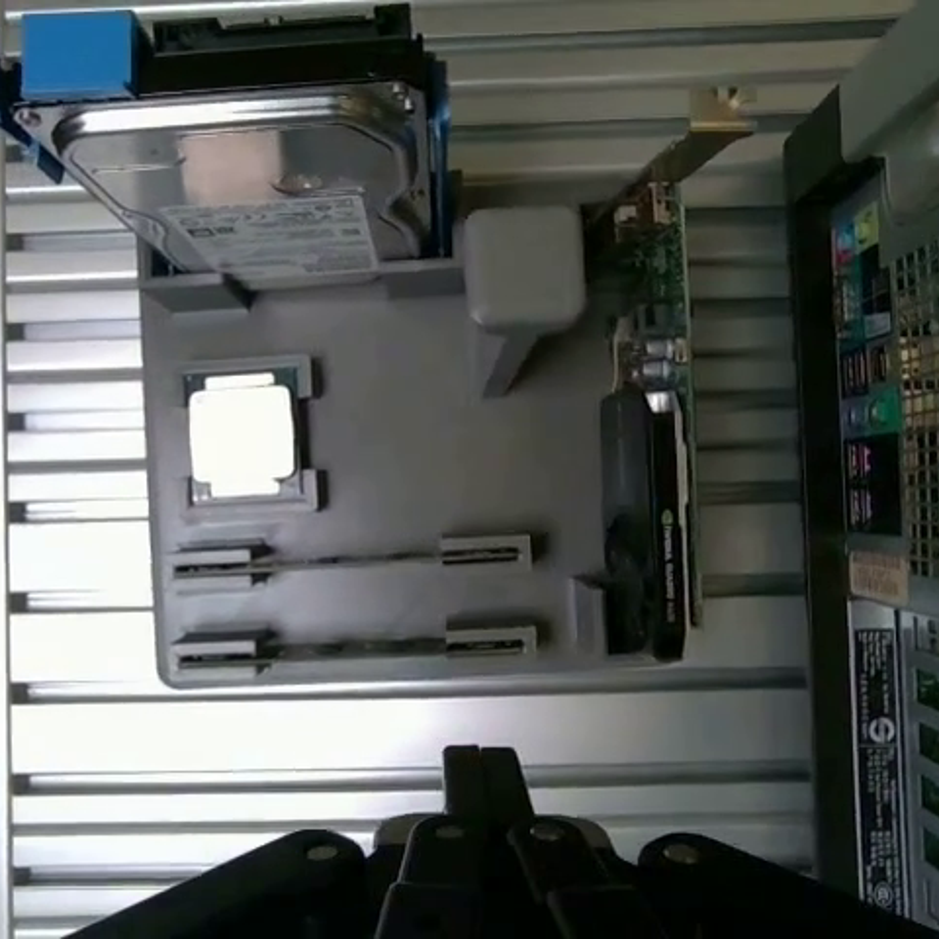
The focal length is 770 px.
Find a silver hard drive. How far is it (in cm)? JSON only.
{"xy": [292, 186], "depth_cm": 22.2}
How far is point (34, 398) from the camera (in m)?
0.341
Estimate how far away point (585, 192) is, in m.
0.332
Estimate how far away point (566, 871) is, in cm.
9.7
